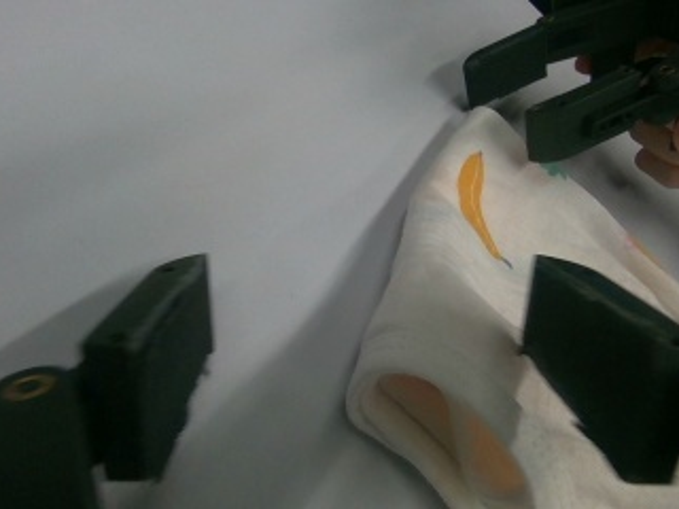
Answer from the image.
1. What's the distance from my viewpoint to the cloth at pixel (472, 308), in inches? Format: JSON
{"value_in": 3.8}
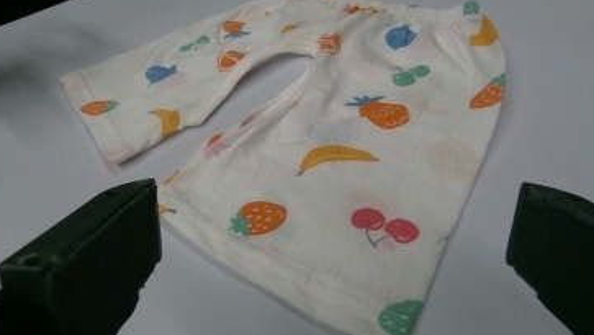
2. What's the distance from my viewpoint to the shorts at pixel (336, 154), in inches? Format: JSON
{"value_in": 8.5}
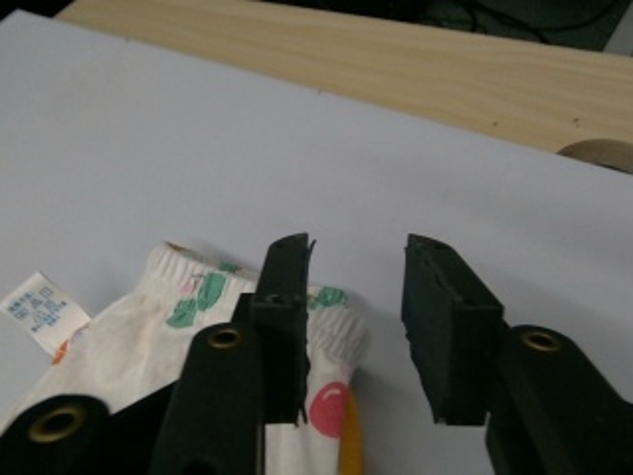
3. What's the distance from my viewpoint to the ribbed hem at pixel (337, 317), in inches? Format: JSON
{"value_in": 5.3}
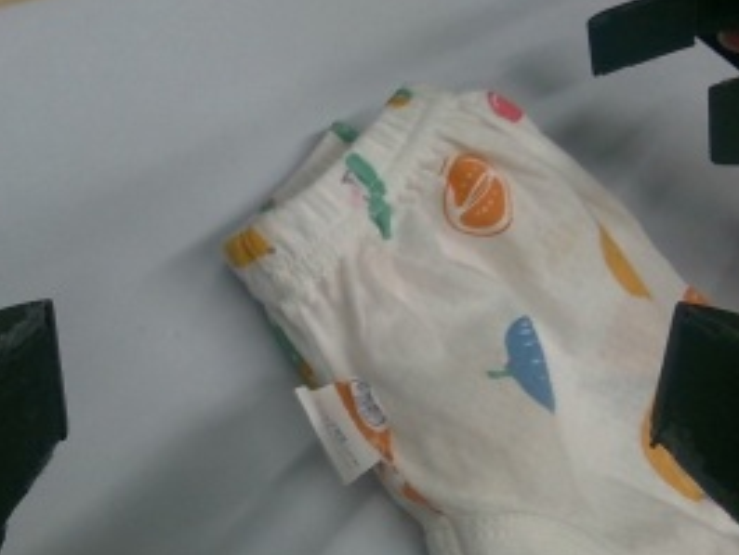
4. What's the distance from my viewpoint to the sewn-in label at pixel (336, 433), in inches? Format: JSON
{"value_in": 5.4}
